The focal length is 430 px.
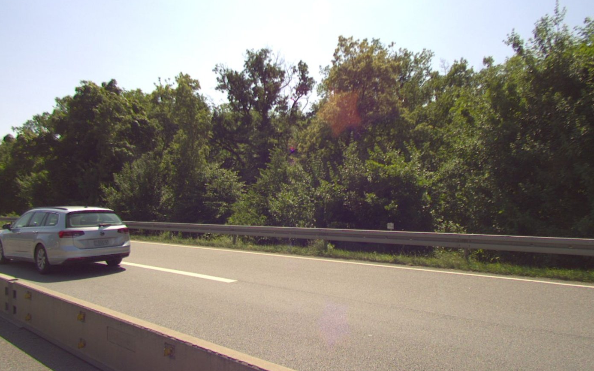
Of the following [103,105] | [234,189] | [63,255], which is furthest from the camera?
[103,105]

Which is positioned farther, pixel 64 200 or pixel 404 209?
pixel 64 200

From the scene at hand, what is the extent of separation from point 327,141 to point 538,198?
10.2m

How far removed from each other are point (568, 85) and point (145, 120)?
32246 millimetres

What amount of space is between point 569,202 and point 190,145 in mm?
20032

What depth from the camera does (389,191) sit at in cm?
1470

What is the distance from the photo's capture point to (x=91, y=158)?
34.8 m

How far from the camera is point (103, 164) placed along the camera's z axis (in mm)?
31430

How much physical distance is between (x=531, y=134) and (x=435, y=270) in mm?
4490

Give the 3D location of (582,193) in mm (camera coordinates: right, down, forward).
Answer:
(6722, 186, 10236)

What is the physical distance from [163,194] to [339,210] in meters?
14.3

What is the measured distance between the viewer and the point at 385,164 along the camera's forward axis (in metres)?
14.2

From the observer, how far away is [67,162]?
34398mm

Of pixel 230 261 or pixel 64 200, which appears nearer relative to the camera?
pixel 230 261

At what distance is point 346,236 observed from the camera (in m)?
11.7

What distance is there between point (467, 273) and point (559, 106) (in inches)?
223

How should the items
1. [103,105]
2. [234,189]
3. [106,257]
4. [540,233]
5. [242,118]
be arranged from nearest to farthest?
[106,257]
[540,233]
[234,189]
[103,105]
[242,118]

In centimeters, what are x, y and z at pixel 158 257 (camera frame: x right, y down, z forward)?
(-263, 134, 805)

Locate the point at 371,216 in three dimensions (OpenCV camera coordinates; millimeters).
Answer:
(2613, 1062, 15089)

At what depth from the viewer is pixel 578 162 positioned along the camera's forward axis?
953 centimetres

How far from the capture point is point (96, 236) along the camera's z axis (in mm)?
7694

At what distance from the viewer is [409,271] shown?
9238 mm

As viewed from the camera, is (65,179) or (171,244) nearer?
(171,244)
